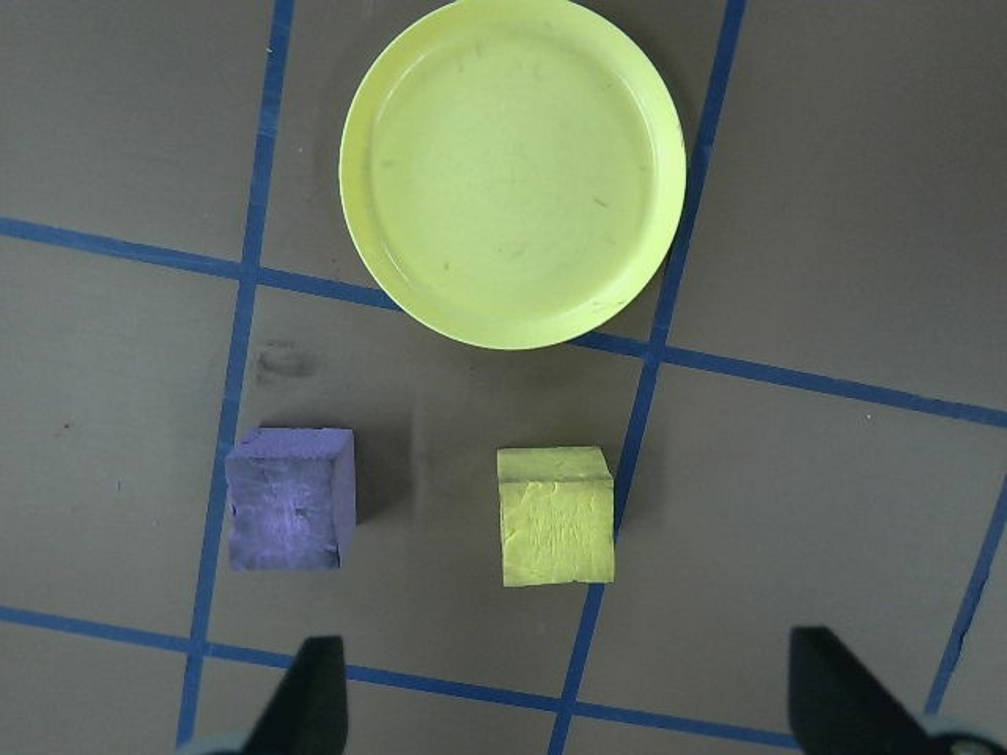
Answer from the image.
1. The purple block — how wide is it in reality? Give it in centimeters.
About 7.0 centimetres
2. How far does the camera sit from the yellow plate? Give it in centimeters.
About 40.1 centimetres
